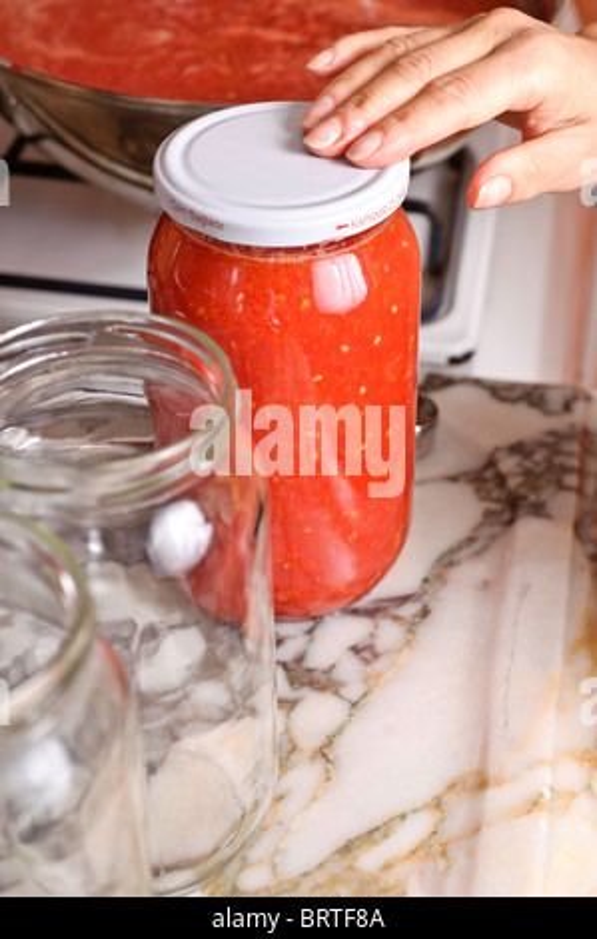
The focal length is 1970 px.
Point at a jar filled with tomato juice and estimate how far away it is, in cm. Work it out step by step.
Pixel: (302, 334)
Edges: (242, 106), (366, 590)
Size in the image = sqrt((366 - 242)**2 + (590 - 106)**2) = 500 px
Physical size ~ 16.7 cm
Depth = focal length * physical size / size in the image = 1970 * 16.7 / 500 = 65.8 cm
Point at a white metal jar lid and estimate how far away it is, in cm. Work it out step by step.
Pixel: (268, 180)
Edges: (154, 162), (400, 202)
Size in the image = sqrt((400 - 154)**2 + (202 - 162)**2) = 249 px
Physical size ~ 8.1 cm
Depth = focal length * physical size / size in the image = 1970 * 8.1 / 249 = 64.1 cm
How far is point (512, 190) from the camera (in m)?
0.729
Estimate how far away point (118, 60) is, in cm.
97.4
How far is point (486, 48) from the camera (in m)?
0.738
